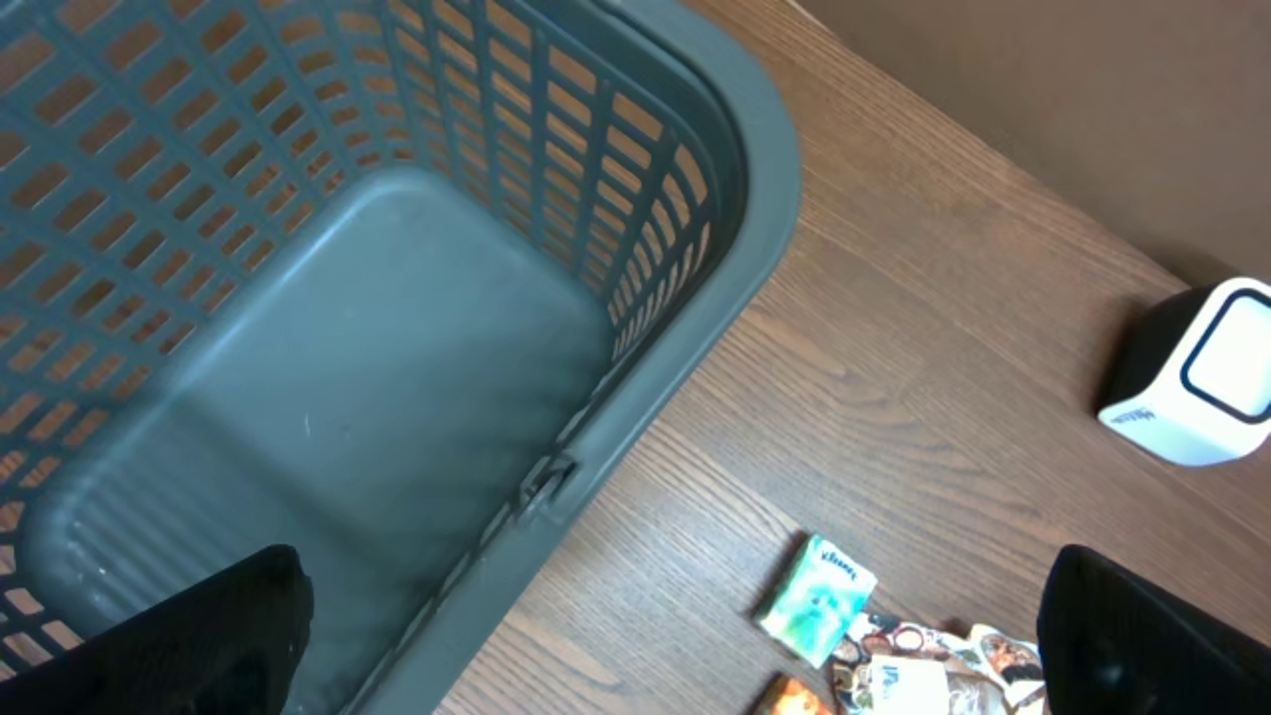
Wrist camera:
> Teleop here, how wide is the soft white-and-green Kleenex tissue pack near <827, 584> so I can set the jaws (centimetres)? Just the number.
5.2
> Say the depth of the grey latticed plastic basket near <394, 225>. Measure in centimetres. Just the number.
46.5
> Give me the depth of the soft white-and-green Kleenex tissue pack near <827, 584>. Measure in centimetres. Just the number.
44.8
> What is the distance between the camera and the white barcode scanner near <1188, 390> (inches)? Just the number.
18.2
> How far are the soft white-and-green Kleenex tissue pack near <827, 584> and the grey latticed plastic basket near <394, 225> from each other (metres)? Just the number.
0.399
